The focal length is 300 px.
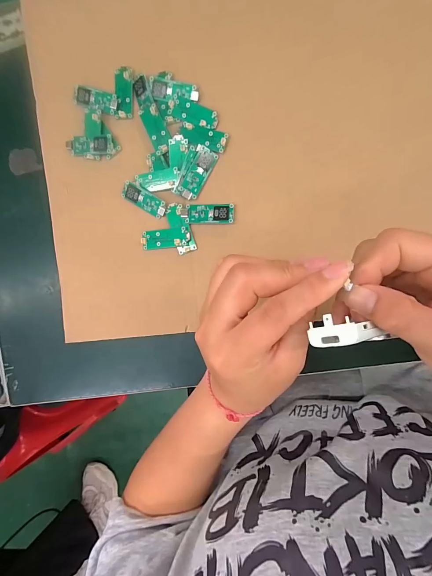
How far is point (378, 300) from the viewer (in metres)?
0.144

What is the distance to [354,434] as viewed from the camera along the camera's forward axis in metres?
0.238

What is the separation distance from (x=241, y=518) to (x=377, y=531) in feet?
0.273

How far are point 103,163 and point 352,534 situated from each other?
1.216 feet

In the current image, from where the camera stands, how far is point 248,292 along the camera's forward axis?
0.499ft

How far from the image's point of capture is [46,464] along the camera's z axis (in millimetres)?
1099

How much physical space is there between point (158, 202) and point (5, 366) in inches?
10.40

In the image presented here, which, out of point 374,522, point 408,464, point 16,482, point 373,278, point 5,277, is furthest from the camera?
point 16,482

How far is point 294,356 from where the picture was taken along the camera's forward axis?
17.0cm

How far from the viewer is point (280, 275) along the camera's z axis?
0.506 feet

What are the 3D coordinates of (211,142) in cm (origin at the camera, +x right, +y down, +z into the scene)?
(-0.4, -14.2, 28.7)

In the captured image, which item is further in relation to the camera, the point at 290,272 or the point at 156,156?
the point at 156,156

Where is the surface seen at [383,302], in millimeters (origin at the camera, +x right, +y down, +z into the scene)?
(81, 7, 142)

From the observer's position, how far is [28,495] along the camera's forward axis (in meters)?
1.072

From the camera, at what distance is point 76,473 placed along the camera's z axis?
1.131 m

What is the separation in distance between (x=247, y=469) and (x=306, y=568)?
89 mm

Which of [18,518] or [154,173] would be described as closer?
[154,173]

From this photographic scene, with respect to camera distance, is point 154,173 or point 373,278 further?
point 154,173

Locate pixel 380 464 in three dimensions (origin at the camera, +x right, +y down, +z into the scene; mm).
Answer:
(118, 127, 212)

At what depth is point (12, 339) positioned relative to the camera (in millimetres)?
345

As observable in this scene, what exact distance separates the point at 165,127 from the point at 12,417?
0.708m

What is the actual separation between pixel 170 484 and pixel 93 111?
1.204 ft

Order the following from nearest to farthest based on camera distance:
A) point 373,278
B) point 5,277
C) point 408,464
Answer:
1. point 373,278
2. point 408,464
3. point 5,277
